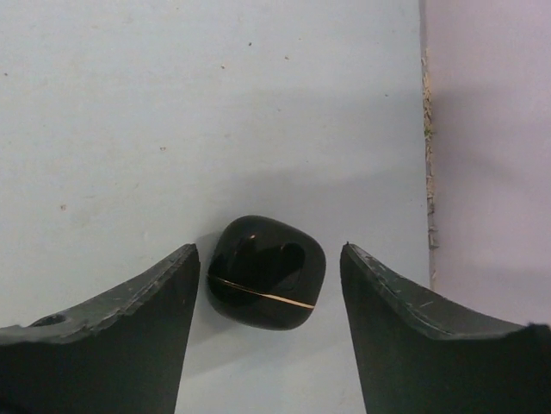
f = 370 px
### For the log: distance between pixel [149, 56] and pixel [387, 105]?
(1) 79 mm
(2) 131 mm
(2)

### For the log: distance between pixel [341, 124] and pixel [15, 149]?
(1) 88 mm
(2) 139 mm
(2)

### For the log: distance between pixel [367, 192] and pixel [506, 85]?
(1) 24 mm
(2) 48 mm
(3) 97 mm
(3)

